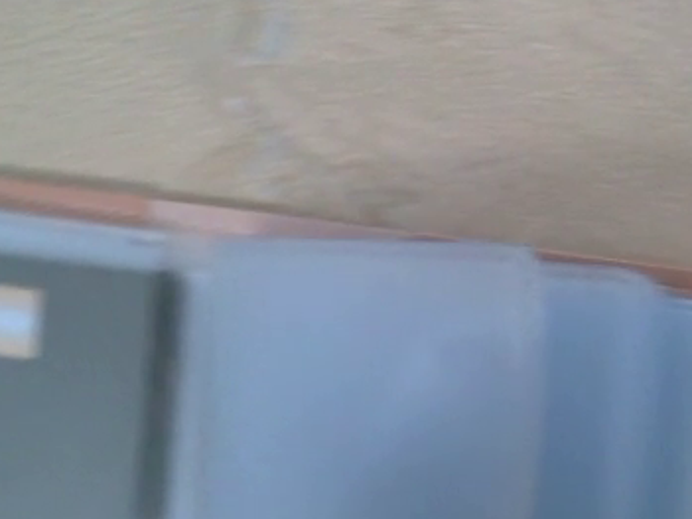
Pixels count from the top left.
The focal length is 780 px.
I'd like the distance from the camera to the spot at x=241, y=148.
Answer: around 0.129 m
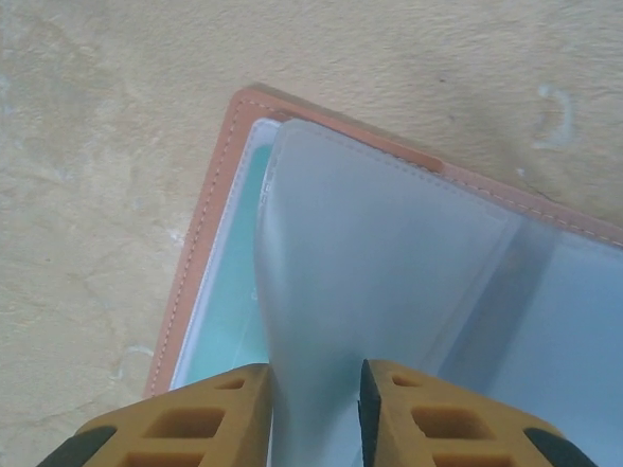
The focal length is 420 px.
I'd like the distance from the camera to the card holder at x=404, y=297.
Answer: around 0.107 m
